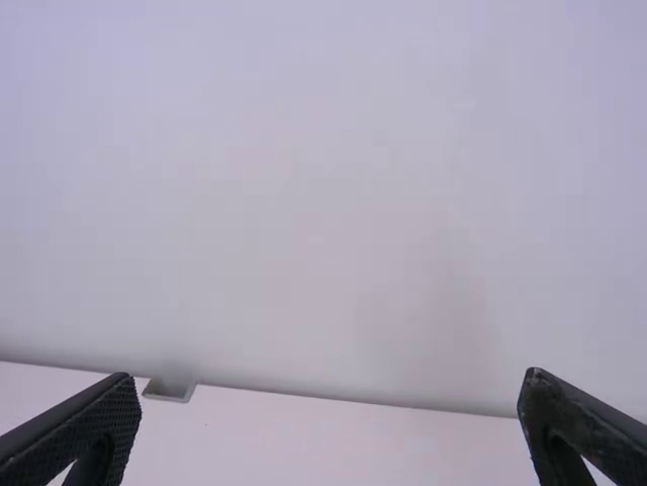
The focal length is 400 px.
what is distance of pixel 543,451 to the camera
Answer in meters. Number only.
0.084
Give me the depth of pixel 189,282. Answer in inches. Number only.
19.3
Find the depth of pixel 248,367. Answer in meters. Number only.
0.543
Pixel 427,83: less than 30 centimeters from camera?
No
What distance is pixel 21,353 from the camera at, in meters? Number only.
0.581
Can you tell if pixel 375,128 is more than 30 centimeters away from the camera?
Yes
